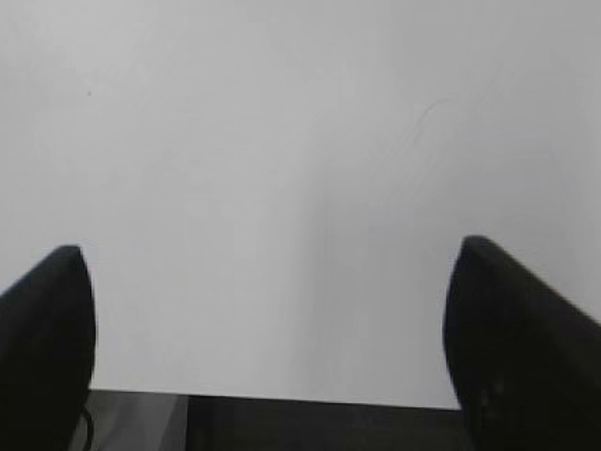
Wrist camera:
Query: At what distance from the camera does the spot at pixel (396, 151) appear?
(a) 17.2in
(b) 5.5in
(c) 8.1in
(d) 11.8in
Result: (d)
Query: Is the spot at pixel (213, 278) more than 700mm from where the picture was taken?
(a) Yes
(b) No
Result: (b)
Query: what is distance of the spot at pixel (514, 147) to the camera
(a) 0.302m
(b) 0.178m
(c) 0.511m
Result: (a)
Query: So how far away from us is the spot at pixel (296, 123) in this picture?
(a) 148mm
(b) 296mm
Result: (b)
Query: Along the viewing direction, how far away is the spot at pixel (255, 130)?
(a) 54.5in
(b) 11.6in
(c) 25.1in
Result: (b)
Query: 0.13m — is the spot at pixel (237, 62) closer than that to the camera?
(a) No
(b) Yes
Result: (a)
